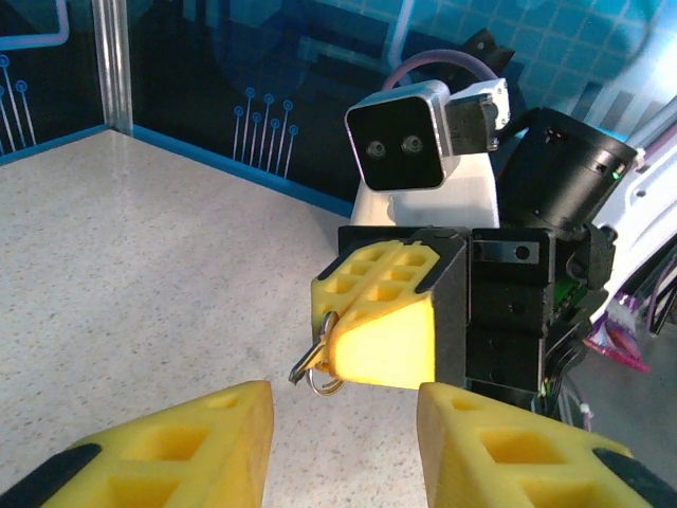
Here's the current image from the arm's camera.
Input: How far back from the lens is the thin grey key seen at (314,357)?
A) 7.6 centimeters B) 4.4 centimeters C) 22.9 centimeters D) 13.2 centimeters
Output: D)
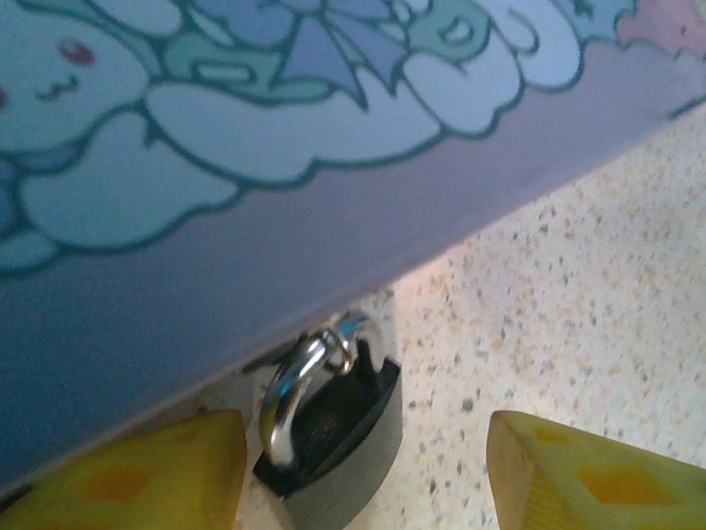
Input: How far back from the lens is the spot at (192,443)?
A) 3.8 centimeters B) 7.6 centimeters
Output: B)
